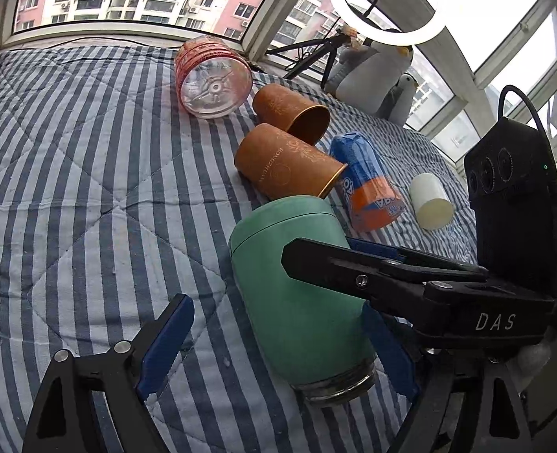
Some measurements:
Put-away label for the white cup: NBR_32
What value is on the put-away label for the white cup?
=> The label for the white cup reads NBR_32.
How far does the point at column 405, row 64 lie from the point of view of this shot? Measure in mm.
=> around 490mm
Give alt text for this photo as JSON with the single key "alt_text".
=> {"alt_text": "A black gripper reaches around a green container on a striped quilted cloth, with several other containers lying nearby and windows behind."}
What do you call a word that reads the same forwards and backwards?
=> A palindrome
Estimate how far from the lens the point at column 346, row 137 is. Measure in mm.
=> around 293mm
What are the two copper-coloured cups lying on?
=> A striped quilted cloth
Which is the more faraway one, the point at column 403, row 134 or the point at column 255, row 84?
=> the point at column 403, row 134
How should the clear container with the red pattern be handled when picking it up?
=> Grip it gently around its sides, since it is lying down and could roll away.
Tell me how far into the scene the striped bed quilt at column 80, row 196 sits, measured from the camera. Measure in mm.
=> around 137mm
